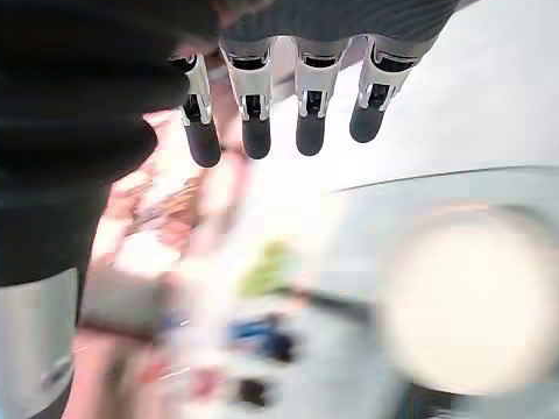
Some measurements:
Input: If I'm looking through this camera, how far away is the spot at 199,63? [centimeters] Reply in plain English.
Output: From where the picture was taken, the spot at 199,63 is about 11 cm away.
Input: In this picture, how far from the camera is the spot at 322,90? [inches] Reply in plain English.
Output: The distance from the camera to the spot at 322,90 is 6 in.
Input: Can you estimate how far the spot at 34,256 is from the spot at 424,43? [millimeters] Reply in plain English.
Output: The estimated distance from the spot at 34,256 to the spot at 424,43 is 99 mm.
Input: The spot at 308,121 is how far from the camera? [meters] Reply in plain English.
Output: The spot at 308,121 lies at roughly 0.18 m from the camera.
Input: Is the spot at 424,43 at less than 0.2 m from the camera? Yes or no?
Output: yes
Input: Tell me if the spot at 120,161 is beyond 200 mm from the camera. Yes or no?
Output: no
